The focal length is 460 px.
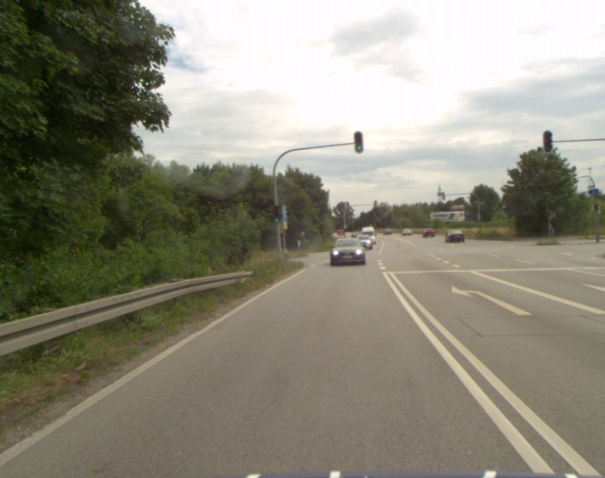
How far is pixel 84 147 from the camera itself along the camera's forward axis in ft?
30.2

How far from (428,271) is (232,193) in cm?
3915

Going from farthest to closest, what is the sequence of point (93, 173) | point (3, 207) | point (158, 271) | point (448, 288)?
1. point (158, 271)
2. point (448, 288)
3. point (93, 173)
4. point (3, 207)

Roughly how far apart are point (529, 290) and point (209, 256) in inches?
480

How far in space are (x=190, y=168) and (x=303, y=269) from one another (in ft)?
138

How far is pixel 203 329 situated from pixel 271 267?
377 inches

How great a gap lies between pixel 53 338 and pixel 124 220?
17.6 m

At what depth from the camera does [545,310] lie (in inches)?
362

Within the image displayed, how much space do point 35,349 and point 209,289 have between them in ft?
19.6

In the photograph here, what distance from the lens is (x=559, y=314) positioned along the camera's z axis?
8650 mm

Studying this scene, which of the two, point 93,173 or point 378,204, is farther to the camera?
point 378,204

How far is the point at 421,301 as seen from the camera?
11080mm

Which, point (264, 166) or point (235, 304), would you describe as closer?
point (235, 304)

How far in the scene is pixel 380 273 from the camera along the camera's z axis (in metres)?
19.1

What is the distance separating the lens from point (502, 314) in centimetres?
882

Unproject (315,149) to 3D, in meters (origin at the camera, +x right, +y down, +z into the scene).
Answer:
(0.71, -4.36, 22.40)

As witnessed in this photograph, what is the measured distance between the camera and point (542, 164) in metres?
51.1

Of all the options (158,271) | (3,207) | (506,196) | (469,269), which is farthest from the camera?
(506,196)

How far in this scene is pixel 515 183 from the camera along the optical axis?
52099 millimetres

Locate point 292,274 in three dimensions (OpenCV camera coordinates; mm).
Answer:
(-357, 1524, 19658)

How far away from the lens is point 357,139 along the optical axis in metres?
23.1

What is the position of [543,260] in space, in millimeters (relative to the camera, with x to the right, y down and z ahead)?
(12685, 1137, 23168)

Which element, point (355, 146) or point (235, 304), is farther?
point (355, 146)
